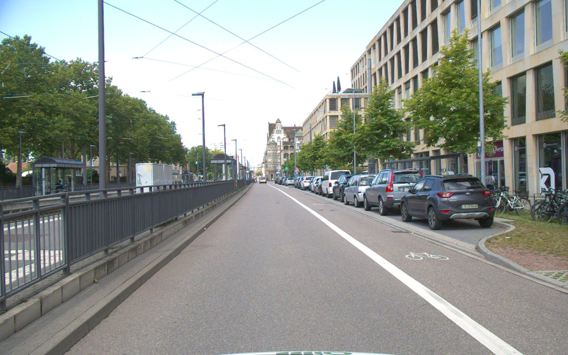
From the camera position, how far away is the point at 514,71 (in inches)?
1171

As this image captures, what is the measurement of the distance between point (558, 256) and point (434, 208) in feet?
16.7

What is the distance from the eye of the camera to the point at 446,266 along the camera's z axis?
795cm

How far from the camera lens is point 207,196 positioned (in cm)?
1935

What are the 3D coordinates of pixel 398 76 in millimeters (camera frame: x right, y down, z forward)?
(12636, -10749, 55057)

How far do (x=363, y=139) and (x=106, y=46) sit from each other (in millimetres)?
31896

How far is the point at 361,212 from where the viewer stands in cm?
2131

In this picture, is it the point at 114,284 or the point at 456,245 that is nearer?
the point at 114,284

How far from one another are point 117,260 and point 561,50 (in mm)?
12536

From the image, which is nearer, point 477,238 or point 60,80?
point 477,238

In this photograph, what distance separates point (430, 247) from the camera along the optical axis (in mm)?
10255

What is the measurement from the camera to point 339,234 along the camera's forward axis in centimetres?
1246

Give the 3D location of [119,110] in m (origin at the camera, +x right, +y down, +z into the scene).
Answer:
(-23.47, -8.44, 66.33)

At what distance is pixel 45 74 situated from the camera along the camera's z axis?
52.7 meters

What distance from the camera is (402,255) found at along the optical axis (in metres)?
9.04

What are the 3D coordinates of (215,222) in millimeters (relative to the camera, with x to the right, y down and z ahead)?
(-2391, 1512, 15671)

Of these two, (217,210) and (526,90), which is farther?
(526,90)

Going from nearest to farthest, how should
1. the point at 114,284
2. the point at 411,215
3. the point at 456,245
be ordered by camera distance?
the point at 114,284 < the point at 456,245 < the point at 411,215

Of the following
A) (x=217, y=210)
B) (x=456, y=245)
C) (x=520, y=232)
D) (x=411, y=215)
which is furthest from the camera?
(x=217, y=210)

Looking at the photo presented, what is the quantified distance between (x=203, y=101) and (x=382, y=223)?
9383mm

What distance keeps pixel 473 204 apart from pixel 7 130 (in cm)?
5170

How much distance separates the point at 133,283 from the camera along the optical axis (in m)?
6.14

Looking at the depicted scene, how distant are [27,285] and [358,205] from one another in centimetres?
2050
